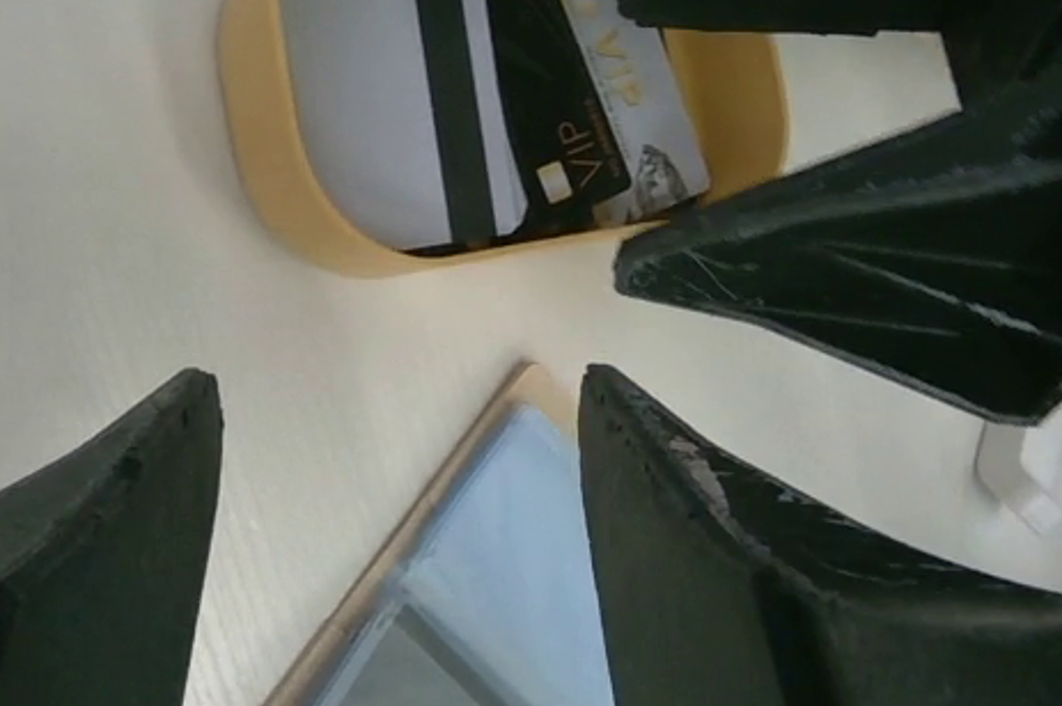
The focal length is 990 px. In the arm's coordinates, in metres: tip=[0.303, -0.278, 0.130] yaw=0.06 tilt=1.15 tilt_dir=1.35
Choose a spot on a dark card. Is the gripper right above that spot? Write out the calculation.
Dark card: at (574, 166)
Spot straight below the gripper: (148, 418)
Offset right in the picture: about 0.114 m
Offset up in the picture: about 0.074 m
Picture right, in the arm's axes = (cos(yaw), sin(yaw)) = (cos(0.06), sin(0.06)) = (0.998, 0.060)
Picture up, in the arm's axes = (-sin(yaw), cos(yaw)) = (-0.060, 0.998)
Move = offset right * picture right + offset up * picture up = 0.114 * (0.998, 0.060) + 0.074 * (-0.060, 0.998) = (0.109, 0.081) m
Target = tip + move = (0.303, -0.278) + (0.109, 0.081) = (0.412, -0.197) m
Length of the move = sqrt(0.109^2 + 0.081^2) = 0.136 m
Lined up (within 0.02 m)? 0.136 >= 0.02, so no
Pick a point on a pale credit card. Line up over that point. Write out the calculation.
Pale credit card: at (627, 58)
Spot straight below the gripper: (148, 418)
Offset right in the picture: about 0.153 m
Offset up in the picture: about 0.122 m
Picture right, in the arm's axes = (cos(yaw), sin(yaw)) = (cos(0.06), sin(0.06)) = (0.998, 0.060)
Picture up, in the arm's axes = (-sin(yaw), cos(yaw)) = (-0.060, 0.998)
Move = offset right * picture right + offset up * picture up = 0.153 * (0.998, 0.060) + 0.122 * (-0.060, 0.998) = (0.145, 0.131) m
Target = tip + move = (0.303, -0.278) + (0.145, 0.131) = (0.448, -0.147) m
Length of the move = sqrt(0.145^2 + 0.131^2) = 0.195 m
Lined up before the move (within 0.02 m)? 0.195 >= 0.02, so no
